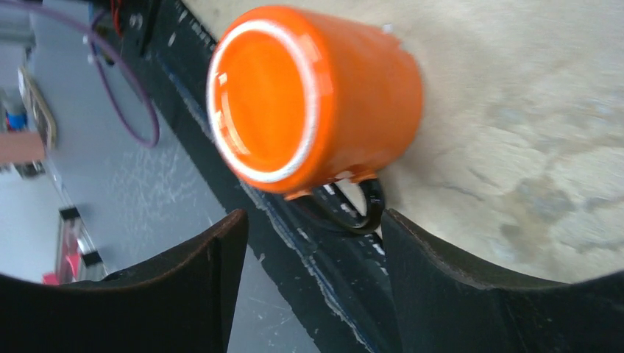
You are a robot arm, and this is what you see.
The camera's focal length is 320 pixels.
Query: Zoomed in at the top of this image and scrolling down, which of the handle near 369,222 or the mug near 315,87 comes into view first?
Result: the mug
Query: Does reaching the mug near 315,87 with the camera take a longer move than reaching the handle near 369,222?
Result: no
